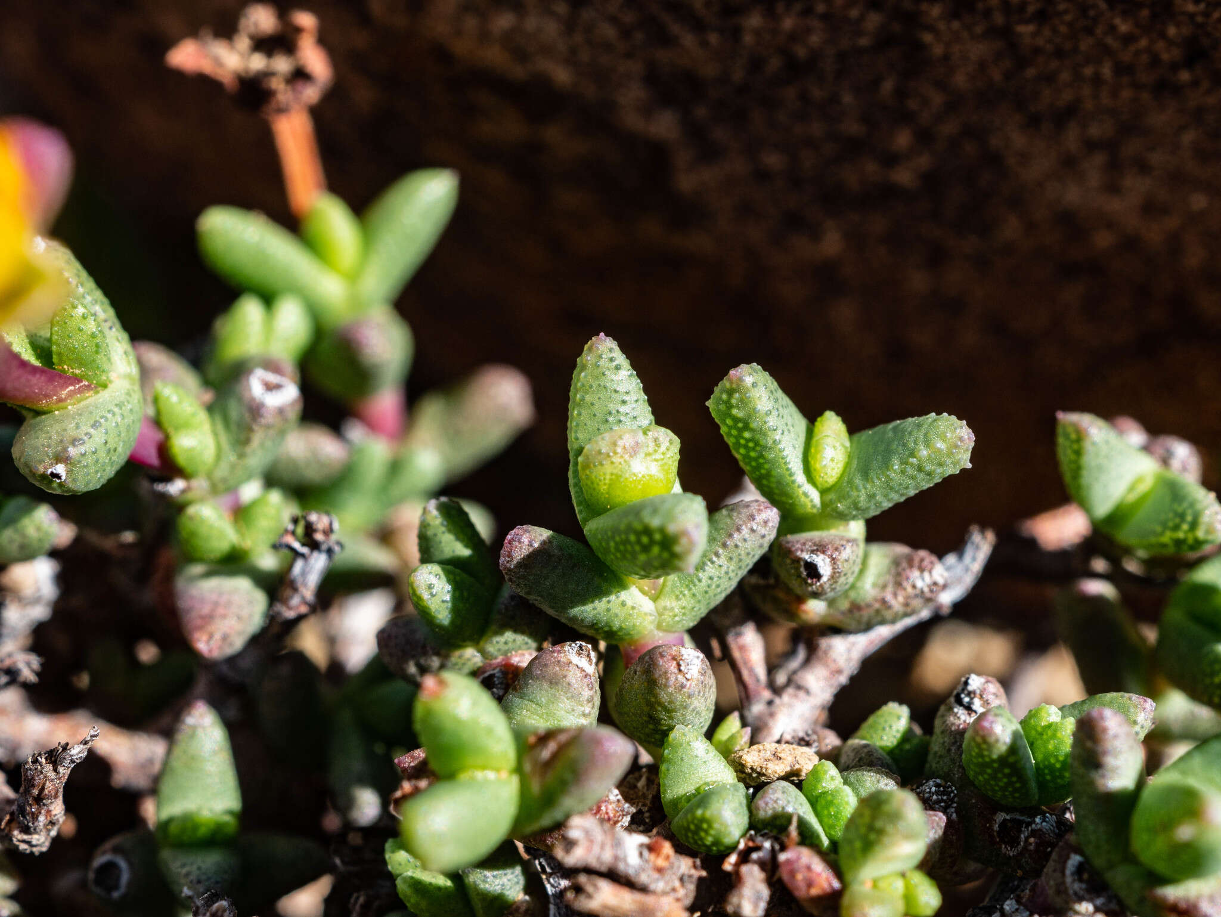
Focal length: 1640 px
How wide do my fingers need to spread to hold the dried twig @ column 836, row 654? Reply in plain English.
Width-wise, the dried twig @ column 836, row 654 comes in at 0.3 cm.

